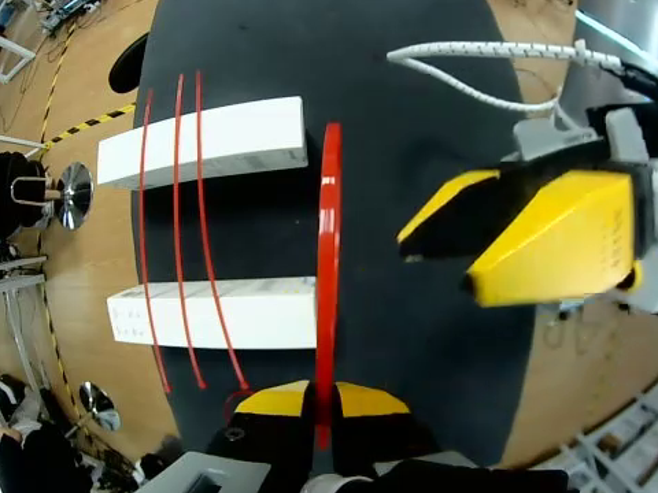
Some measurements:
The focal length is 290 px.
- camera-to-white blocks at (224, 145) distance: 29.0 centimetres.
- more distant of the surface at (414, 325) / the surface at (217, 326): The surface at (414, 325).
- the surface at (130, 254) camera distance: 116.8 centimetres.
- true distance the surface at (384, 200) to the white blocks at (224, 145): 23.1 centimetres.
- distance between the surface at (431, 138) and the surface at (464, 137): 5.9 centimetres.
